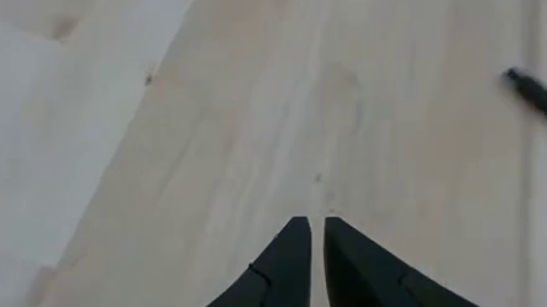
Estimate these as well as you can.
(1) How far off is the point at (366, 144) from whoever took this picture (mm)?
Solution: 192 millimeters, roughly.
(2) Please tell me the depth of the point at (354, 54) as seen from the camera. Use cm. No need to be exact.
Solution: It's about 21 centimeters away.
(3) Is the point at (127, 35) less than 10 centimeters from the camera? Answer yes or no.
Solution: No
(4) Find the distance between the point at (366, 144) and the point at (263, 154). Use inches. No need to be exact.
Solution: Roughly 2 inches in a straight line.
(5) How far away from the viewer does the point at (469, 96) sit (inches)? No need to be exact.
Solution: 8 inches.
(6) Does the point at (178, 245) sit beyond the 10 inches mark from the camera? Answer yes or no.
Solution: No
